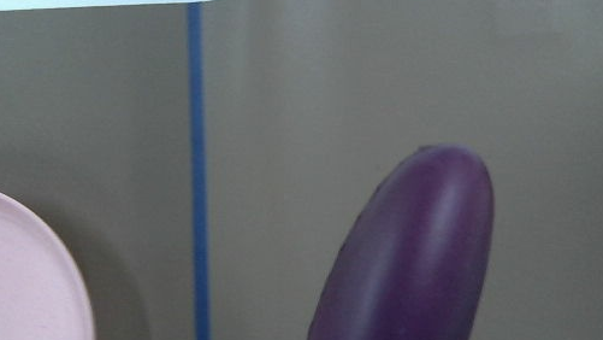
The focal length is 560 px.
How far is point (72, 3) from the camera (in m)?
0.500
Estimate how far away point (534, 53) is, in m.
0.362
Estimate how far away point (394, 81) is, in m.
0.370
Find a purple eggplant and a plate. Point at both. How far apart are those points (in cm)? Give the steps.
Purple eggplant: pixel (390, 327), depth: about 12.2 cm
Plate: pixel (16, 333), depth: about 37.5 cm
Gap across the image: about 23.9 cm
Depth gap = 37.5 - 12.2 = 25.3 cm
Total distance = sqrt(gap across the image^2 + depth gap^2) = sqrt(23.9^2 + 25.3^2) = 34.8 cm
